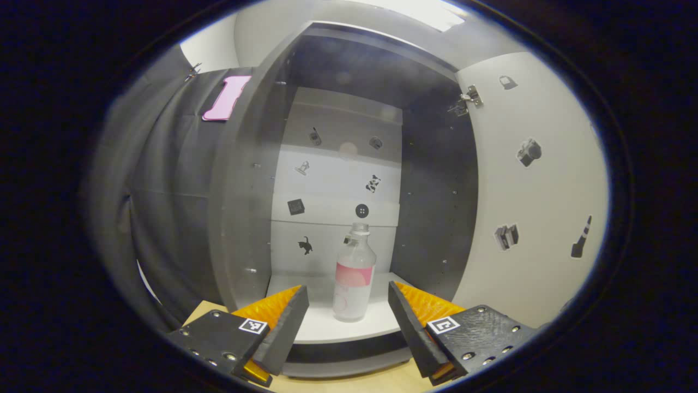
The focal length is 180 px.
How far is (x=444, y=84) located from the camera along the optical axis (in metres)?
0.277

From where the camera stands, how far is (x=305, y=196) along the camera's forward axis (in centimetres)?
43.5

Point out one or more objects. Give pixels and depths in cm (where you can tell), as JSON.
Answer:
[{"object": "bottle", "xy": [353, 273], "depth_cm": 23.1}, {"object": "cabinet door", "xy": [537, 180]}]

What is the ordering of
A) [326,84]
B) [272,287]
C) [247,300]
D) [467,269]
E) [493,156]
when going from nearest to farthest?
1. [247,300]
2. [493,156]
3. [467,269]
4. [272,287]
5. [326,84]

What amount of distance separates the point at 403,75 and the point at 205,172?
2.405 ft

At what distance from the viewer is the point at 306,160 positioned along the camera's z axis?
1.443 feet

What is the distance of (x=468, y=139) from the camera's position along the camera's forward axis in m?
0.267

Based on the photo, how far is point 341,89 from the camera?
433 millimetres

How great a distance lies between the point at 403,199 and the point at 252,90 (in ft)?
1.544

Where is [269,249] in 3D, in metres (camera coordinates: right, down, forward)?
(-0.195, 0.140, 0.380)

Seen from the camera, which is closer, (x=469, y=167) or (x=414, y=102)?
(x=469, y=167)

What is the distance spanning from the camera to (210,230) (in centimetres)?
10.6

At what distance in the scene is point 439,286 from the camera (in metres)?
0.299

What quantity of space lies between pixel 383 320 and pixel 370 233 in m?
0.279

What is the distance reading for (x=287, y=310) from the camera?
95 mm

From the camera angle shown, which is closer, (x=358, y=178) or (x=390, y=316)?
(x=390, y=316)

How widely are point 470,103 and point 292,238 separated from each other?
552 millimetres

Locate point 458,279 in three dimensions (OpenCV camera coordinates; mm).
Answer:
(213, 176, 253)
